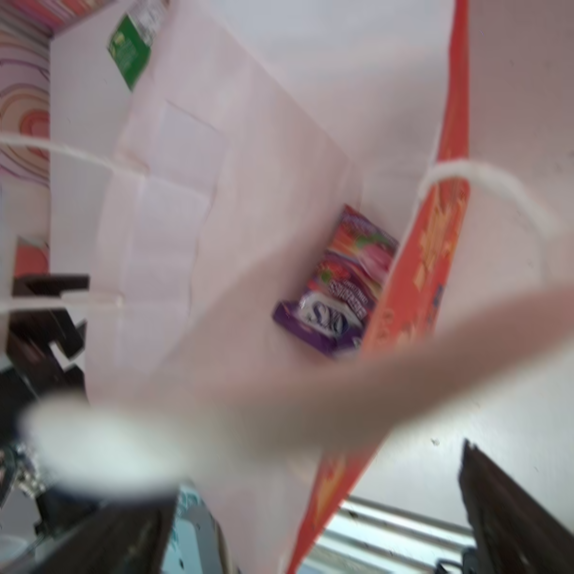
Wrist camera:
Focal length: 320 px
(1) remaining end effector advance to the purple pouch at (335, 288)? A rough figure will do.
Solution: 195 mm.
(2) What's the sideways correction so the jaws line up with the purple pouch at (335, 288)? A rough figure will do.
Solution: 22 mm to the right.
